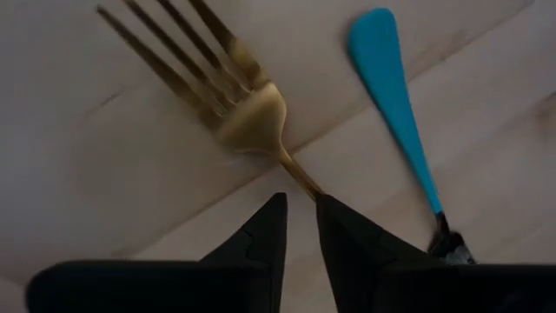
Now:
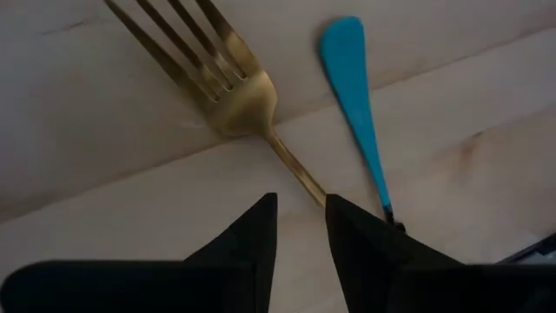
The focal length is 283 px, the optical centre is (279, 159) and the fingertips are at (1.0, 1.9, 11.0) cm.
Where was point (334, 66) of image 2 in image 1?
[366, 63]
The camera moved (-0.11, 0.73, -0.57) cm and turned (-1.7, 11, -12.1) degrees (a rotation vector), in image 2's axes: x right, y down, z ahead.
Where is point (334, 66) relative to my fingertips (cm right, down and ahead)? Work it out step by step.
Same point in image 1: (366, 63)
Lens distortion: small
Corrected for the turn = (366, 63) rotated by (1.7, -11, 12.1) degrees = (328, 72)
Parallax in x = 328 - 334 = -6 px, too small to triangulate
Estimated depth ≈ 11.8 cm
Right of the camera = (x - centre x) * depth / focal length = (334 - 279) * 11.8 / 283 = 2.3 cm
Down from the camera = (y - centre y) * depth / focal length = (66 - 159) * 11.8 / 283 = -3.9 cm
Offset = (right, down, depth) - fingertips = (2.3, -3.9, 11.8) - (1.0, 1.9, 11.0) = (1.3, -5.8, 0.8) cm
Between the fingers? no
